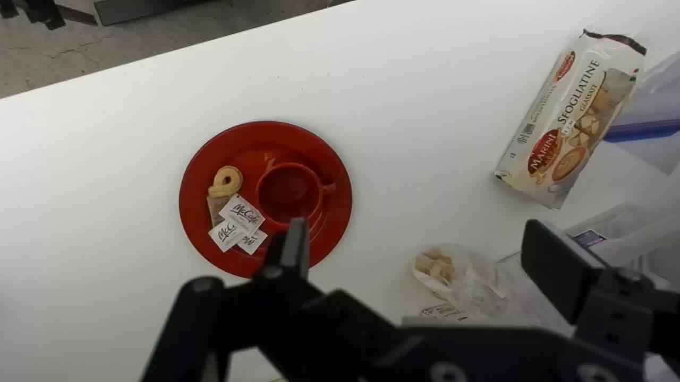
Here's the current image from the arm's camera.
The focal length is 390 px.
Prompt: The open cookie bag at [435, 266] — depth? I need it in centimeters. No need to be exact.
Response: about 67 cm

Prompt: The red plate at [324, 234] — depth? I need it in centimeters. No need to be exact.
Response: about 63 cm

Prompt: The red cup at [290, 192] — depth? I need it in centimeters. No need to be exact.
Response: about 59 cm

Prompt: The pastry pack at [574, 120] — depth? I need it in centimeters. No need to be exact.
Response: about 59 cm

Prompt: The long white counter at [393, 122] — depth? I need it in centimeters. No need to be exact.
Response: about 61 cm

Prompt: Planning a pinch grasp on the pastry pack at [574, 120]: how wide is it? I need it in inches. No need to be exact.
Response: about 5 in

